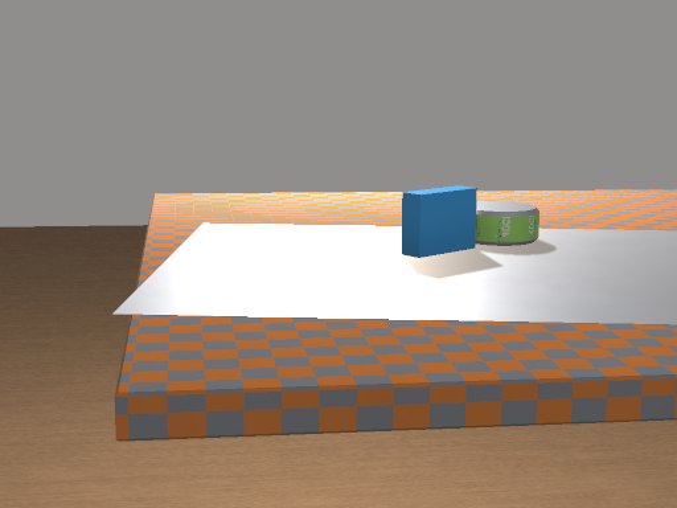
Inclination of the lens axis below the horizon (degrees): 11
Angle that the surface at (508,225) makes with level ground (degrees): 90
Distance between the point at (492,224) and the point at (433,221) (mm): 86
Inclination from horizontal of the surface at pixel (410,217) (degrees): 90
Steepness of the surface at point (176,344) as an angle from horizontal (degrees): 0
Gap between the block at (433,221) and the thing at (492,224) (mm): 15
